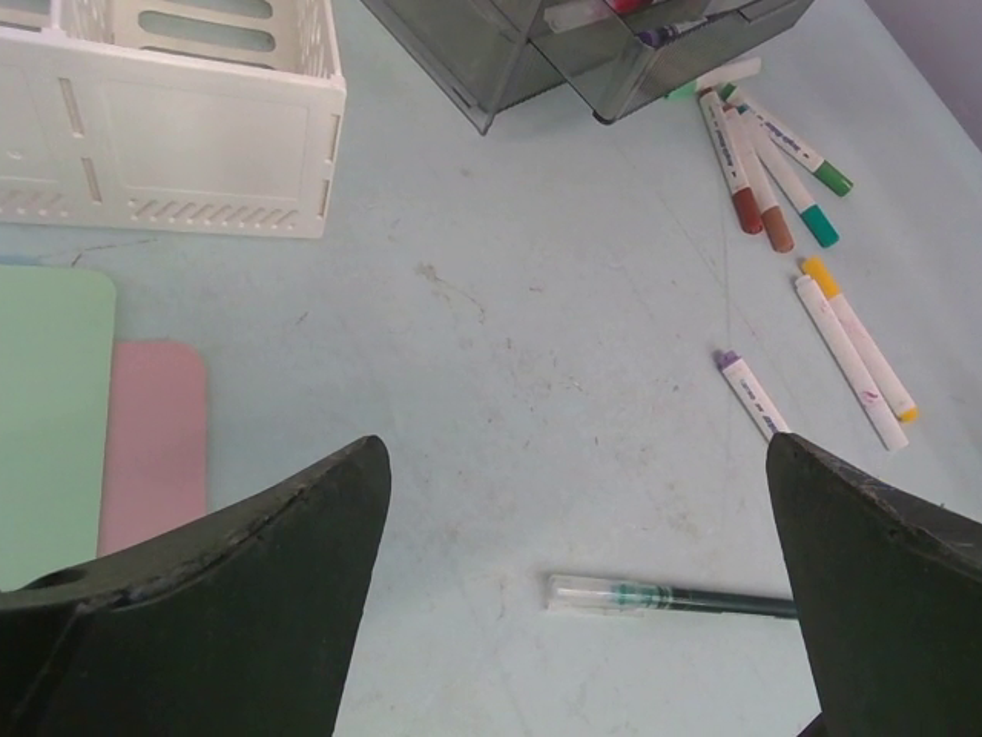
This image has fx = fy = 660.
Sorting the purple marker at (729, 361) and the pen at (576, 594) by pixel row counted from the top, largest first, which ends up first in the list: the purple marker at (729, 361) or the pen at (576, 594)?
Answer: the pen
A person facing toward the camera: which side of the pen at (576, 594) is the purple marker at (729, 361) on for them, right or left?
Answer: left
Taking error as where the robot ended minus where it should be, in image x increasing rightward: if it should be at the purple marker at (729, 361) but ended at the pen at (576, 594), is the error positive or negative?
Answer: negative
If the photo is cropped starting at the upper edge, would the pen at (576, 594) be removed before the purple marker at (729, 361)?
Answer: no
